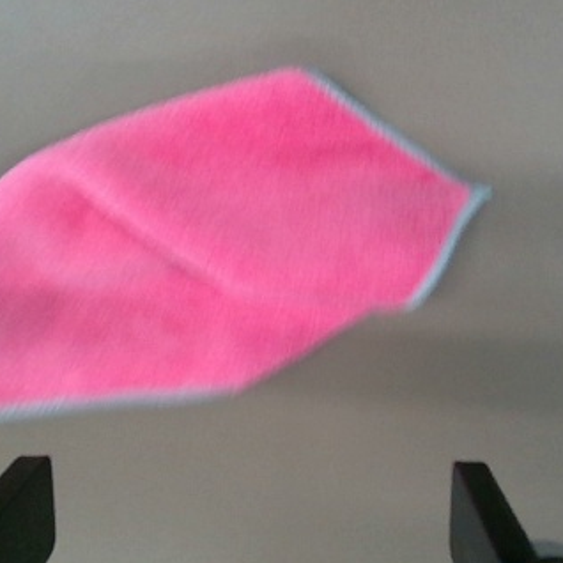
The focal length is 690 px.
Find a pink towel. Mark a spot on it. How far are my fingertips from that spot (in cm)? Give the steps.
Where the fingertips would meet: pixel (258, 477), depth: about 16.4 cm
Pink towel: pixel (186, 243), depth: about 30.6 cm
Forward = object depth - fingertip depth = 30.6 - 16.4 = 14.2 cm
Right of the fingertips: about -4.1 cm
Down from the fingertips: about -5.3 cm
Distance = sqrt(forward^2 + right^2 + down^2) = sqrt(14.2^2 + (-4.1)^2 + (-5.3)^2) = 15.7 cm
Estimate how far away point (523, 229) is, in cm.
32.8
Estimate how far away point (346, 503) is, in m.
0.352
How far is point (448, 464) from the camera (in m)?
0.348
